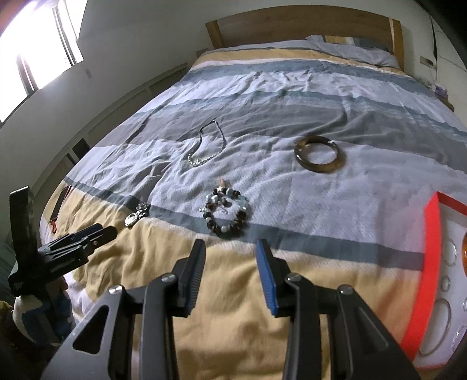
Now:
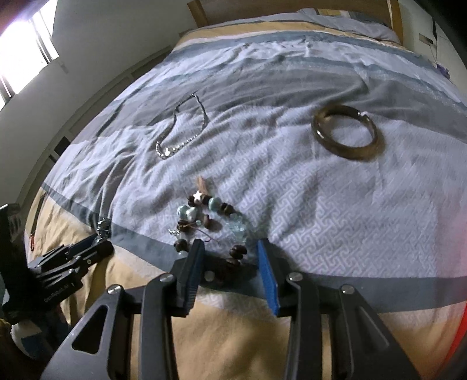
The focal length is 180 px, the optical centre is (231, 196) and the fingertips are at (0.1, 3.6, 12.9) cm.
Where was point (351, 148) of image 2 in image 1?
[318, 165]
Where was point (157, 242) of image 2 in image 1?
[190, 216]
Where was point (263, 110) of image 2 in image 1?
[264, 139]
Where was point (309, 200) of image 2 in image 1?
[285, 192]
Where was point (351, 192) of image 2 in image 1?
[312, 189]
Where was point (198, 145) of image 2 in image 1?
[220, 159]
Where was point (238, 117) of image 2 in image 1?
[247, 142]
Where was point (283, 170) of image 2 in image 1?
[272, 177]
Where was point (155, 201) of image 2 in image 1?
[190, 192]
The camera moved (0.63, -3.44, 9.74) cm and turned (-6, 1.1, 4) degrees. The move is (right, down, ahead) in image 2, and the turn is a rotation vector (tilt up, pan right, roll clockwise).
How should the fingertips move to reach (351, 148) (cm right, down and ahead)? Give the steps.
Same point in image 1: (318, 165)
Lens distortion: too large to triangulate
Depth by eye ≈ 13.2 cm
Right of the camera ≈ 10.9 cm
Down from the camera ≈ -4.4 cm
From the fingertips = (right, down, depth) − fingertips = (10.9, -4.4, 13.2) − (0.1, 3.6, 12.9) = (10.8, -8.0, 0.3) cm
Between the fingers? no
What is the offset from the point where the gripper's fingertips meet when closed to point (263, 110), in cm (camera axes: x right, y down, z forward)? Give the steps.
Same point in image 1: (264, 139)
Lens distortion: small
Corrected for the turn = (264, 139) rotated by (6, -1.1, -4) degrees = (257, 116)
Shift in x = 257 − 263 = -6 px, too small to triangulate
Depth by eye ≈ 19.5 cm
Right of the camera ≈ 3.8 cm
Down from the camera ≈ -10.3 cm
From the fingertips = (right, down, depth) − fingertips = (3.8, -10.3, 19.5) − (0.1, 3.6, 12.9) = (3.7, -13.9, 6.6) cm
Between the fingers? no
